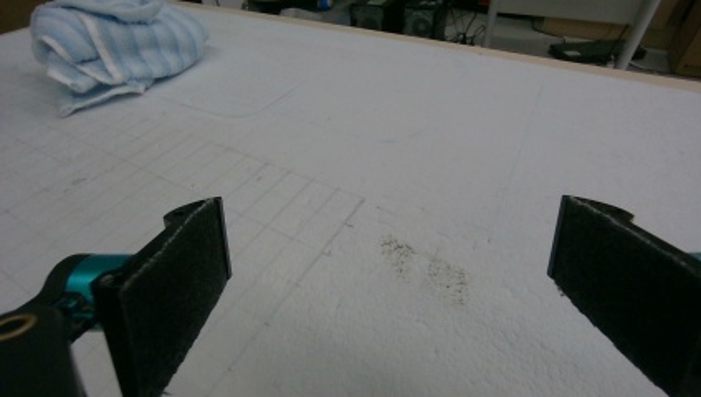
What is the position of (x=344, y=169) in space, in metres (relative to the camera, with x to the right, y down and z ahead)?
(-0.004, -0.019, 0.246)

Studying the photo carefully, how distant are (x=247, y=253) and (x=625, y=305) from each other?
0.166 m

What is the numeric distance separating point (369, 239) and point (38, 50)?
36.0 centimetres

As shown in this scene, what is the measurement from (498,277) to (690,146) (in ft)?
0.648

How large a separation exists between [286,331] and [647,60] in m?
2.375

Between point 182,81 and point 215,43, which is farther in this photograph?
point 215,43

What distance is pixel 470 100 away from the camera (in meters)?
0.311

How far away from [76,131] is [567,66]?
1.492 ft

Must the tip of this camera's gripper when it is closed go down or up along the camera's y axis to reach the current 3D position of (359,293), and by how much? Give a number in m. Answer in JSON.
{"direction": "down", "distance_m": 0.040}

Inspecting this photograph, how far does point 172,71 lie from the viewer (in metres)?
0.367

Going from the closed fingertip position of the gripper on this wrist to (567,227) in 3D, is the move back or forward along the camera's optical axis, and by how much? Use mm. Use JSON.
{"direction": "back", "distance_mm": 25}

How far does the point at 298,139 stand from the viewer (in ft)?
0.904

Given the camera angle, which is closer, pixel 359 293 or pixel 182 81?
pixel 359 293

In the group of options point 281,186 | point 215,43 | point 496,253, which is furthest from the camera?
point 215,43

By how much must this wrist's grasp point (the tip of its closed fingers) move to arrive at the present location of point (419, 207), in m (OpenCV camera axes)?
(0.033, -0.001, 0.104)

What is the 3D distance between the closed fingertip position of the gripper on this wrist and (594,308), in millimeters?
59

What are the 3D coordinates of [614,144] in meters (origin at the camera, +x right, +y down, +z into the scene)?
(0.190, -0.038, 0.257)

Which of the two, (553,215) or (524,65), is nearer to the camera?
(553,215)

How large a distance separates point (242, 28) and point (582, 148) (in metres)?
0.424

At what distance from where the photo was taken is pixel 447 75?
34.9 cm

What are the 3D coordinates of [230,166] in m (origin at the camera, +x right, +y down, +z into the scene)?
(-0.084, -0.022, 0.254)

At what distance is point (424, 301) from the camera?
17.0 cm

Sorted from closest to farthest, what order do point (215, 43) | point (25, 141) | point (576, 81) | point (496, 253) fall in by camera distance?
point (496, 253)
point (25, 141)
point (576, 81)
point (215, 43)

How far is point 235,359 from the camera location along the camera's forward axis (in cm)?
15.2

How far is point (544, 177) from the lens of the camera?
0.233 metres

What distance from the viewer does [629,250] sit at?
7.1 centimetres

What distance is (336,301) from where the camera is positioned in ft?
0.562
